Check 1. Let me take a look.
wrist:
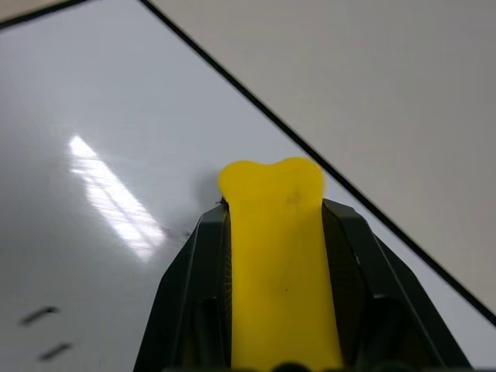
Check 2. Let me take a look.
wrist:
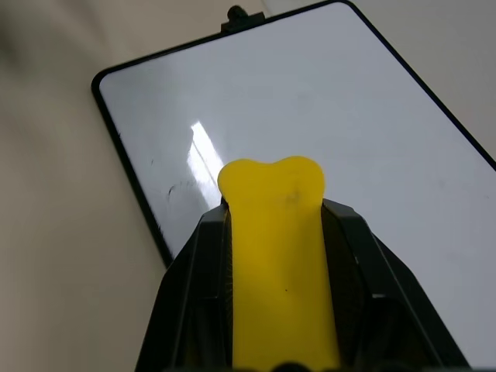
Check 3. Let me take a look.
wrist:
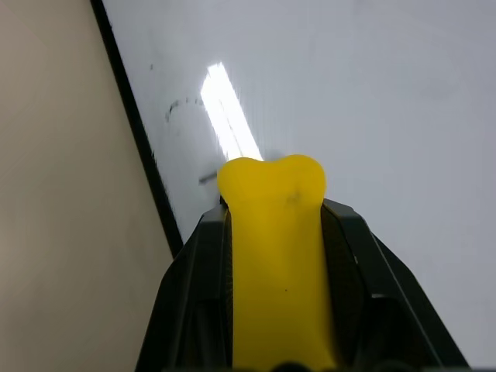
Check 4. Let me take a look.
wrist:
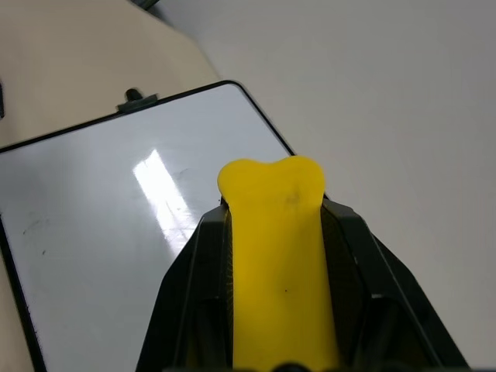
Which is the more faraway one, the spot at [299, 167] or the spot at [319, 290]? the spot at [299, 167]
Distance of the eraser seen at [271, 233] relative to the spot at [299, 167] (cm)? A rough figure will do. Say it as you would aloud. three centimetres
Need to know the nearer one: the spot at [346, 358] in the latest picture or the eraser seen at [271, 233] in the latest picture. the spot at [346, 358] in the latest picture
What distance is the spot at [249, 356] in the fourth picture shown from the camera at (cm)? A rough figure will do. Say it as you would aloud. eight centimetres
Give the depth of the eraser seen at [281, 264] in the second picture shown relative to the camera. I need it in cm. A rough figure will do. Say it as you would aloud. nine centimetres
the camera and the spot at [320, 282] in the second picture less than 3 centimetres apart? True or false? false
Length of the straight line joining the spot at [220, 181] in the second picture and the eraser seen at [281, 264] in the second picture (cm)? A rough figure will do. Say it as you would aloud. three centimetres
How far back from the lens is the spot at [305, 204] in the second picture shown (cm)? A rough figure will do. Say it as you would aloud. ten centimetres
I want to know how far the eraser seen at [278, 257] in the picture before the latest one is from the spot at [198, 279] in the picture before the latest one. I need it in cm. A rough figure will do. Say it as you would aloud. three centimetres
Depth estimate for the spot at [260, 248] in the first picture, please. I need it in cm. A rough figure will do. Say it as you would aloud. nine centimetres
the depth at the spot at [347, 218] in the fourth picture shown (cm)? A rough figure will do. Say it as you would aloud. eight centimetres
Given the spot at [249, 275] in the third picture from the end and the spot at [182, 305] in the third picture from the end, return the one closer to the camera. the spot at [182, 305] in the third picture from the end
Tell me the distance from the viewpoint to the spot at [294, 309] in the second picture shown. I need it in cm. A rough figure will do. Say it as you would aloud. eight centimetres
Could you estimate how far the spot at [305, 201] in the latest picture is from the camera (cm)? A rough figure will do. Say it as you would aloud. ten centimetres
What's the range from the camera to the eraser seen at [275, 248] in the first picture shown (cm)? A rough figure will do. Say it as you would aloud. nine centimetres
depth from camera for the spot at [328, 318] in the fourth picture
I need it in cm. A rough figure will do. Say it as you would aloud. eight centimetres
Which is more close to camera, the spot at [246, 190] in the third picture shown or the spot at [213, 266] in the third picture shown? the spot at [213, 266] in the third picture shown
